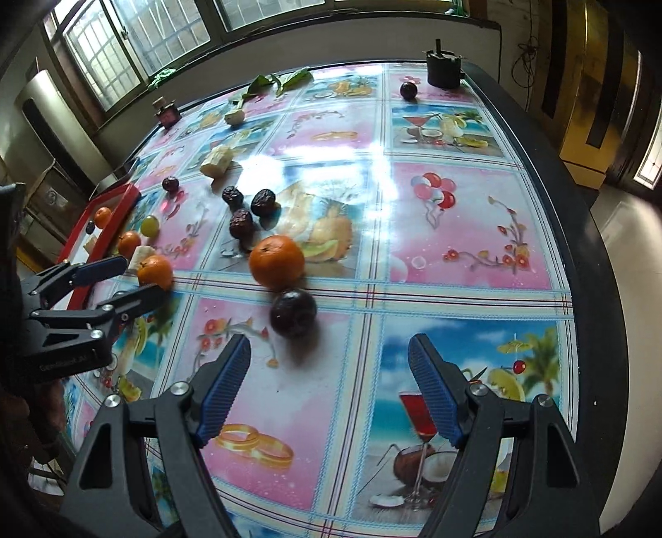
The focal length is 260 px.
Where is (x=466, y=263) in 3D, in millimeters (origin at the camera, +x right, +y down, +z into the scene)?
(93, -6, 153)

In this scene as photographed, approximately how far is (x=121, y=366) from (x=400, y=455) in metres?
0.243

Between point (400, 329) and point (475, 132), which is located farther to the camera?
point (475, 132)

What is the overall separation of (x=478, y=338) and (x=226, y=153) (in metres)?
0.302

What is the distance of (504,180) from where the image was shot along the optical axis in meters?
0.181

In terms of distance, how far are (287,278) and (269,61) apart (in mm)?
1283

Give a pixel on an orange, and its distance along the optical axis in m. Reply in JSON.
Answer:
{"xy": [276, 262], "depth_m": 0.153}

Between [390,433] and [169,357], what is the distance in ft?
0.556

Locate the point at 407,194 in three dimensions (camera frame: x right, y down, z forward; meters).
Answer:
(0.065, -0.064, 0.194)

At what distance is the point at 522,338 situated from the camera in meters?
0.119

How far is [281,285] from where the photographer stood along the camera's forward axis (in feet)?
0.530

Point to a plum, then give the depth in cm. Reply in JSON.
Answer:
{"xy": [293, 313], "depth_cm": 14.0}

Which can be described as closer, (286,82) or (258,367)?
(258,367)

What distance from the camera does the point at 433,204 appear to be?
0.183 m

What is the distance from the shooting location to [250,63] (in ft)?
2.920

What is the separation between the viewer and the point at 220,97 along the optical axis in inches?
19.00

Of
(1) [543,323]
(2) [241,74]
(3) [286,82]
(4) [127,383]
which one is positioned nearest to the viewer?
(1) [543,323]

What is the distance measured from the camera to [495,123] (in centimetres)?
22.8

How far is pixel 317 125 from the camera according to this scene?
0.282 m
